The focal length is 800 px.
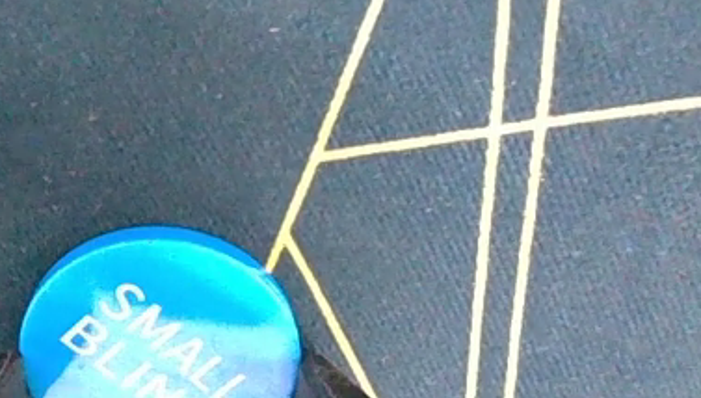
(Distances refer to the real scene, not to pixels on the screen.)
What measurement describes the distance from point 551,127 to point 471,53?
0.060 feet

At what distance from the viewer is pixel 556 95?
13.2 cm

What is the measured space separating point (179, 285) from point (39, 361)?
0.098 ft

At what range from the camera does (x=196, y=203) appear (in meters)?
0.132

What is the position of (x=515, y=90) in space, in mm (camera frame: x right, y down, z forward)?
(24, -16, 131)

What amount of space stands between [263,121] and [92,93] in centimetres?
2.7

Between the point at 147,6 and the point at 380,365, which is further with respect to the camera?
the point at 380,365

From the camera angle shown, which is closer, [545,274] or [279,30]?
[279,30]

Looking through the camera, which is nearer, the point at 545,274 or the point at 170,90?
the point at 170,90

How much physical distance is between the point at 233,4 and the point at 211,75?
0.036 ft

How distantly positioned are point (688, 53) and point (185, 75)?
2.94 inches

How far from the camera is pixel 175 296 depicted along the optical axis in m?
0.131

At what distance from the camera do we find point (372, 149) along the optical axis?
0.132 metres

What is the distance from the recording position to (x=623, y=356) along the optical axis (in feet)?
0.509

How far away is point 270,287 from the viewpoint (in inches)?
5.29

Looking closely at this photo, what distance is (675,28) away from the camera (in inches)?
5.13

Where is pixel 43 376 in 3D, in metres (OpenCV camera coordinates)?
(-0.055, 0.032, 0.134)

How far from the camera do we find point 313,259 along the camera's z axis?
139 millimetres

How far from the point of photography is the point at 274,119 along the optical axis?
128mm

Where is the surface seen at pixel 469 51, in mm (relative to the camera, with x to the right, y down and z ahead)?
(17, -22, 127)

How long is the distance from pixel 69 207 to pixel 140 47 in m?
0.030
